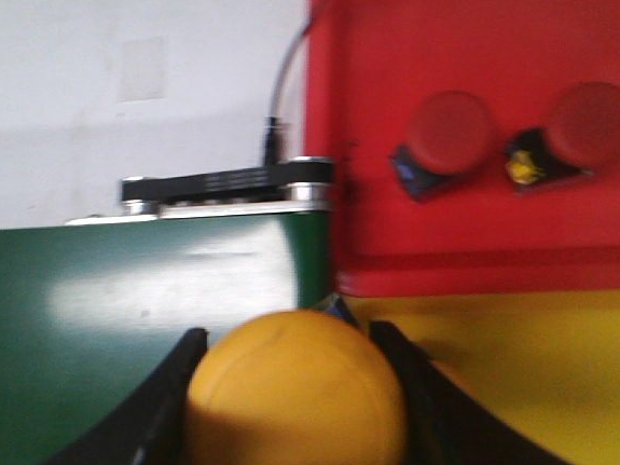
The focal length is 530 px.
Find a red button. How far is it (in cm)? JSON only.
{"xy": [589, 126], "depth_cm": 22.6}
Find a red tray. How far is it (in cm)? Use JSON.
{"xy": [398, 40], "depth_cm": 32.4}
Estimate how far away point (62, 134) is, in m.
0.348
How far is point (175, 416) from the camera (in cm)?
8.1
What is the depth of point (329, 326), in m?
0.092
